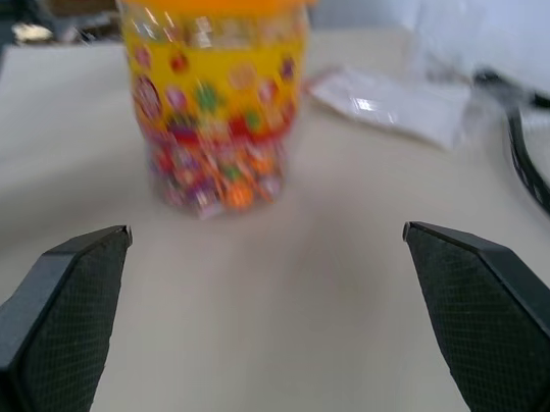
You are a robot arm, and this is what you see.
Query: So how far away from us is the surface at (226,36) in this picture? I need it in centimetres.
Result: approx. 23.8 centimetres
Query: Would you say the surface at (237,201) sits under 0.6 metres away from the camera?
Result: yes
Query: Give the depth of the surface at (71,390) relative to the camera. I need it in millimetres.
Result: approx. 65 millimetres
